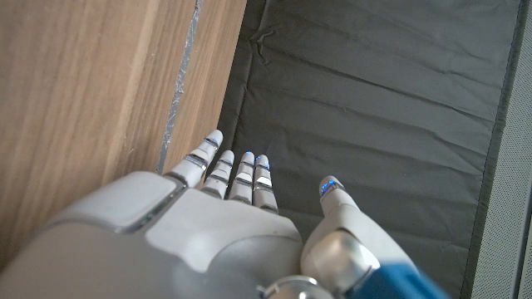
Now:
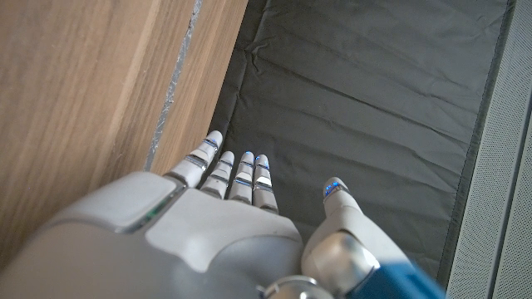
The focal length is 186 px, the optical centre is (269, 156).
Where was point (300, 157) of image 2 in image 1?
[314, 147]
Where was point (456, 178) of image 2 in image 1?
[482, 159]
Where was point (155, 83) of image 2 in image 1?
[163, 69]
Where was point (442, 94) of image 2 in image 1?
[462, 70]
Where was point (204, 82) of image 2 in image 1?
[212, 73]
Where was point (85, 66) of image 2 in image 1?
[86, 40]
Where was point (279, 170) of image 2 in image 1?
[293, 163]
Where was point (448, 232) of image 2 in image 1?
[476, 217]
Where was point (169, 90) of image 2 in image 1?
[179, 78]
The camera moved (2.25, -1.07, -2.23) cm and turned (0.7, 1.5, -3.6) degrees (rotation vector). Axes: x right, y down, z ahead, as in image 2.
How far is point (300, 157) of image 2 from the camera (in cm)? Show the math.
In image 1: (314, 147)
Lens distortion: small
With the camera's turn undone = (314, 147) rotated by (-0.7, -1.5, 3.6) degrees = (309, 152)
Disparity in x = 309 - 300 = 9 px, too small to triangulate
Depth: about 54.4 cm
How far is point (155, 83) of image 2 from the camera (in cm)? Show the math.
In image 1: (163, 69)
Lens distortion: small, but non-square pixels can throw off triangulation
Depth: about 21.9 cm
